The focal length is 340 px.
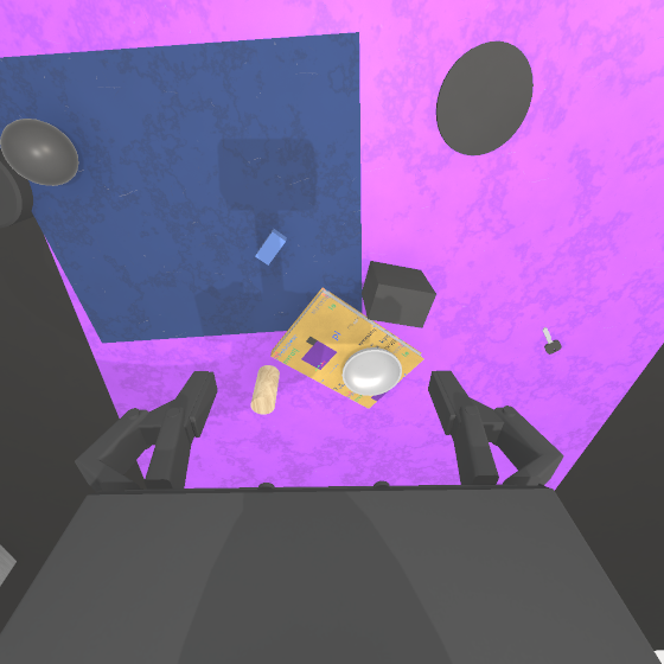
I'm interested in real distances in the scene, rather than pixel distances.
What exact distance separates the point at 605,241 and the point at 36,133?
0.628m

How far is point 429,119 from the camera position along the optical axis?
0.347 meters

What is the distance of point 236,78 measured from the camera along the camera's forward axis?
1.057 ft

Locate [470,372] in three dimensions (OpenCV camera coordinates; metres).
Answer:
(0.222, 0.066, 0.541)

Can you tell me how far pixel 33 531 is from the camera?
1.889 meters

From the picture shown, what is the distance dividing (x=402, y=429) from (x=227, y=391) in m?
0.316

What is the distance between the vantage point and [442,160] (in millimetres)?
369

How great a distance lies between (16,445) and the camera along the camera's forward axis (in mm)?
1491

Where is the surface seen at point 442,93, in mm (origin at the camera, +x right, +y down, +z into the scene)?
(109, -236, 332)

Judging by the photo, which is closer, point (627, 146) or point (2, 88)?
point (2, 88)

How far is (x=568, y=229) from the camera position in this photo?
1.367 feet

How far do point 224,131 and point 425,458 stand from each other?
2.049ft

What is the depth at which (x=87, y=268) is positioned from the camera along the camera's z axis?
421 mm

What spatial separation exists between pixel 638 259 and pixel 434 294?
0.976ft

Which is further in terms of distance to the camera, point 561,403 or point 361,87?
point 561,403

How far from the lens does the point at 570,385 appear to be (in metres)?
0.565

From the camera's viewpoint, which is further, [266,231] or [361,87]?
[266,231]
